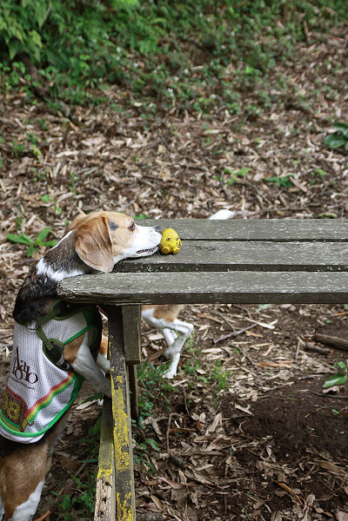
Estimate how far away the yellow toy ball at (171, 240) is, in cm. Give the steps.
Opposite edges: (170, 228), (170, 254)
Actual size ≈ 16.3 cm
Apparent size = 254 − 228 = 26 px
Focal length ≈ 490 px
Depth = focal length × actual size / apparent size = 490 × 16.3 / 26 = 307.2 cm
